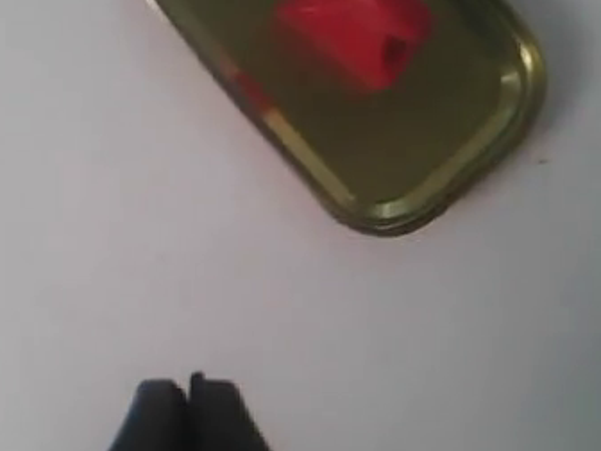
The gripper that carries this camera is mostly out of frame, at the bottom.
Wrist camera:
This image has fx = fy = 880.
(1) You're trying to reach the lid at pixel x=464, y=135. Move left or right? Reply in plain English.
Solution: To grasp the lid at pixel x=464, y=135, the jaws have to slide right.
